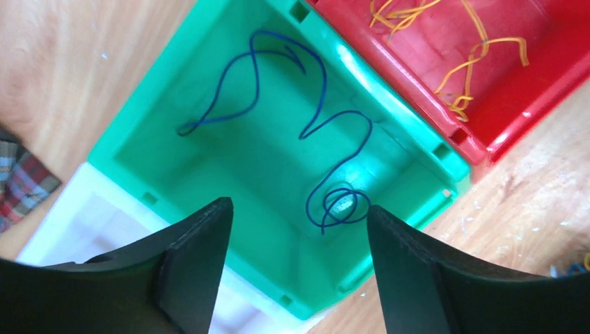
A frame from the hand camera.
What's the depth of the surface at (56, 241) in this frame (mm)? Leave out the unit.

160

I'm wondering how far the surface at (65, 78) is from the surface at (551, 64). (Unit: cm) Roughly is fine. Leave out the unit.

31

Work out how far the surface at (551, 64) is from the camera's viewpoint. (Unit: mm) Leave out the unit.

172

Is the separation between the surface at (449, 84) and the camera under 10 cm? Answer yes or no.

no

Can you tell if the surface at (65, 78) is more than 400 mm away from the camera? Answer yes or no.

no

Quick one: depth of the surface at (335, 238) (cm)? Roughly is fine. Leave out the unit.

23

